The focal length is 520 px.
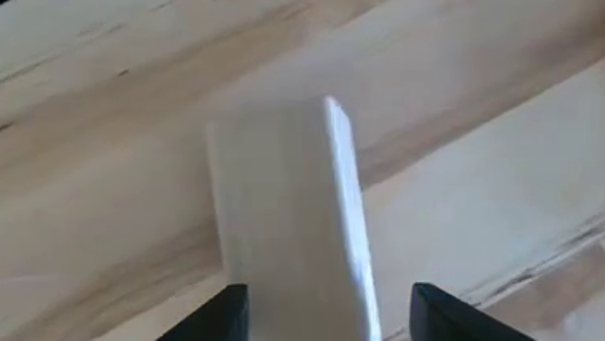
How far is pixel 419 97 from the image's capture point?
0.483ft

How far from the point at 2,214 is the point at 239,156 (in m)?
0.071

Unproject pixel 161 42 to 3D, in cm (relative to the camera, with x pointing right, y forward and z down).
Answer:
(-3.9, 14.6, -3.5)

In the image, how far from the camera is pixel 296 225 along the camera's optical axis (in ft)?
0.382

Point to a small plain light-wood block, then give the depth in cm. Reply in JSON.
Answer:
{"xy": [293, 239], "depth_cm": 11.6}

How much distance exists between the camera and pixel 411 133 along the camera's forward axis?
0.146m

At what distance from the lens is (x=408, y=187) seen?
144mm

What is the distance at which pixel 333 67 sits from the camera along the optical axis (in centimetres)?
14.7

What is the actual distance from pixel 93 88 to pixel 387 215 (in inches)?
3.49

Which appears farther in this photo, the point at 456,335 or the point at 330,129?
the point at 330,129

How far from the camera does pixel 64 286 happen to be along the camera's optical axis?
13.6 cm

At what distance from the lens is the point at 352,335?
0.365 feet

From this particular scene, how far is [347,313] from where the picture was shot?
11.2 centimetres

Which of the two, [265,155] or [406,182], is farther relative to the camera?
[406,182]

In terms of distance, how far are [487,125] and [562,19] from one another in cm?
3.8

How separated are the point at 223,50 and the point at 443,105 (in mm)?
63

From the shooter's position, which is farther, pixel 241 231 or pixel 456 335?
pixel 241 231

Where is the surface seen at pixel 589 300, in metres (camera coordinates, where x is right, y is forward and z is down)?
(0.080, 0.142, 0.036)
